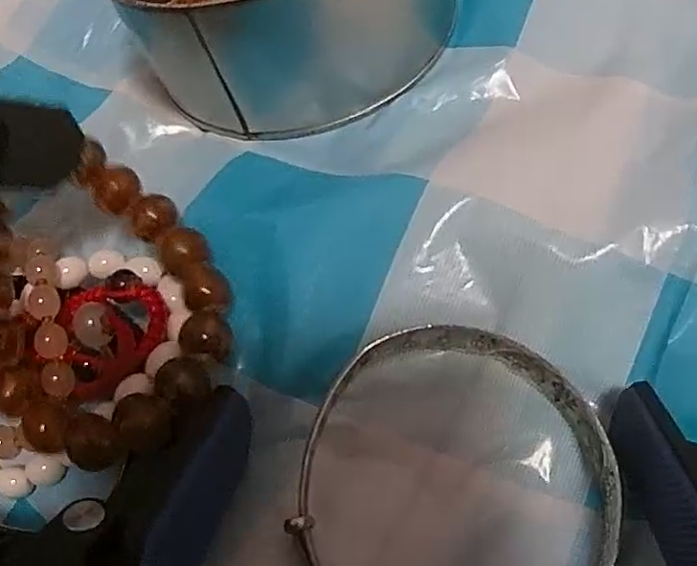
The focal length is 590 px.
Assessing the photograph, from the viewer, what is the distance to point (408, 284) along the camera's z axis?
0.404 feet

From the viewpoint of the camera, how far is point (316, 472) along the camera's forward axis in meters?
0.110

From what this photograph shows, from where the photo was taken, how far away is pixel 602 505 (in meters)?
0.099

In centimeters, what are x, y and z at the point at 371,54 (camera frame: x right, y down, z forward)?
(0.5, -5.7, 14.1)

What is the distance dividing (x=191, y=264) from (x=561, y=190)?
0.085 metres

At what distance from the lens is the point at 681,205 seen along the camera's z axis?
0.385ft

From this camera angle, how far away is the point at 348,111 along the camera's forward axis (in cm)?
15.3

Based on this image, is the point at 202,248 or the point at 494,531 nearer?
the point at 494,531

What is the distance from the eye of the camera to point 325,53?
135 mm

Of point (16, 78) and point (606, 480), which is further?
point (16, 78)

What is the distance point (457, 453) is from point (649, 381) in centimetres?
4.2

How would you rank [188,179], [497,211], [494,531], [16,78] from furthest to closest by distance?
[16,78]
[188,179]
[497,211]
[494,531]

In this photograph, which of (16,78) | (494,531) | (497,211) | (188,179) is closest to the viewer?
(494,531)

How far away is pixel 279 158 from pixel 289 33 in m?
0.035

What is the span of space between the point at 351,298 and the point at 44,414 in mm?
73

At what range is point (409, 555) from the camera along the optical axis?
9.9cm

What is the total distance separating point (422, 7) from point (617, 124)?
0.193 feet

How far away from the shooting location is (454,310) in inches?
4.70

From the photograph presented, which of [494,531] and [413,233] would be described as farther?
[413,233]

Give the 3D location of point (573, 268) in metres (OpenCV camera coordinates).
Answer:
(0.047, -0.003, 0.118)

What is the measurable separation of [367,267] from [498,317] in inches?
1.18

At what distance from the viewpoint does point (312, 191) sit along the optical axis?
5.56 inches

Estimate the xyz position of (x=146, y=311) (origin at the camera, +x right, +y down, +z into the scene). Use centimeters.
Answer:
(-4.6, 0.7, 12.9)
